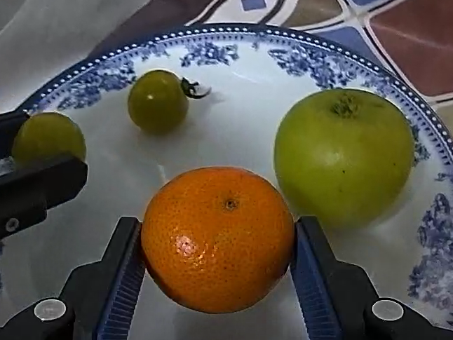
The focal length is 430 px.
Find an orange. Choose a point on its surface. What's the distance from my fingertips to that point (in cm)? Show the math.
Where the fingertips would meet: pixel (221, 230), depth: about 12.9 cm
Orange: pixel (219, 240), depth: about 9.9 cm
Forward = object depth - fingertip depth = 9.9 - 12.9 = -3.0 cm
Right of the fingertips: about -0.1 cm
Down from the fingertips: about -0.6 cm
Straight-line distance = sqrt(forward^2 + right^2 + down^2) = sqrt((-3.0)^2 + (-0.1)^2 + (-0.6)^2) = 3.1 cm
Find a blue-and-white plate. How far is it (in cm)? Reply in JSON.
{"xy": [450, 261], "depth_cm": 13.0}
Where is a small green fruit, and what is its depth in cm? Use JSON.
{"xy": [50, 138], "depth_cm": 15.6}
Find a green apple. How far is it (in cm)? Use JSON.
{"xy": [343, 155], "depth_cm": 13.1}
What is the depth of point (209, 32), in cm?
23.3
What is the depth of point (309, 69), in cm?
20.9
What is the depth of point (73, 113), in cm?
21.0
